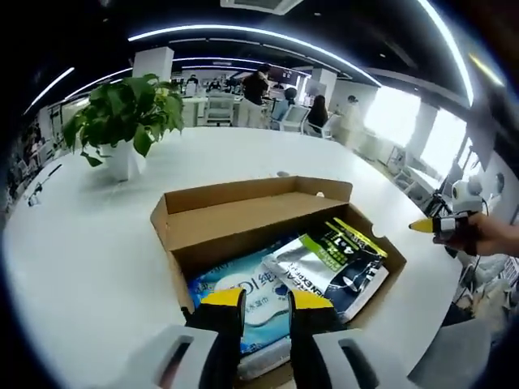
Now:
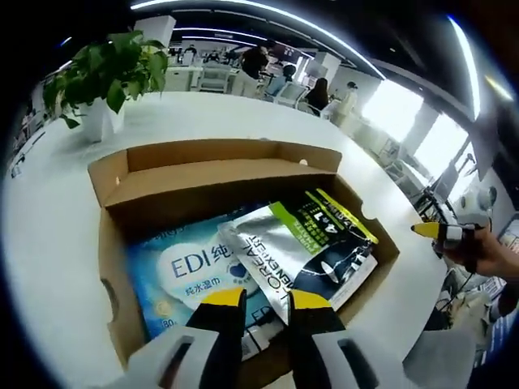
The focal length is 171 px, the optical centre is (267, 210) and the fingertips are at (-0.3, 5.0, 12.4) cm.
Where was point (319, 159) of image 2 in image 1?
[334, 191]
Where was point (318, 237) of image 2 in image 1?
[339, 258]
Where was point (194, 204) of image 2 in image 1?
[239, 243]
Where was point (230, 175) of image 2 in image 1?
[267, 216]
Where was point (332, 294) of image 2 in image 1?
[351, 302]
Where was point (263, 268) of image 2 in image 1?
[301, 287]
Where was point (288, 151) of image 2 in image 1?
[305, 186]
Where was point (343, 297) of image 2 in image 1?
[361, 303]
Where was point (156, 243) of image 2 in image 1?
[212, 275]
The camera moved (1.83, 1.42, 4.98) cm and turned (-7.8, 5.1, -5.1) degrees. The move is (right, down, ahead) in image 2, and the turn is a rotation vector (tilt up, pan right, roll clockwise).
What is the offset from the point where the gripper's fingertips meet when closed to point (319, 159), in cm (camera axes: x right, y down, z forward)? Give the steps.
Match in image 1: (334, 191)
Lens distortion: too large to triangulate
Estimated depth ≈ 26.9 cm
Right of the camera ≈ 8.9 cm
Down from the camera ≈ -8.6 cm
Offset = (right, down, depth) - fingertips = (8.9, -8.6, 26.9) - (-0.3, 5.0, 12.4) = (9.2, -13.6, 14.5) cm
Between the fingers? no
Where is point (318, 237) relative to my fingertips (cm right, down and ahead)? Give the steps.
Match in image 1: (339, 258)
Lens distortion: small
With the camera's turn undone = (339, 258) rotated by (7.8, -5.1, 5.1) degrees = (317, 238)
Parallax in x = 317 - 318 = -1 px, too small to triangulate
Estimated depth ≈ 17.5 cm
Right of the camera ≈ 5.4 cm
Down from the camera ≈ 2.8 cm
Offset = (right, down, depth) - fingertips = (5.4, 2.8, 17.5) - (-0.3, 5.0, 12.4) = (5.7, -2.2, 5.1) cm
Between the fingers? no
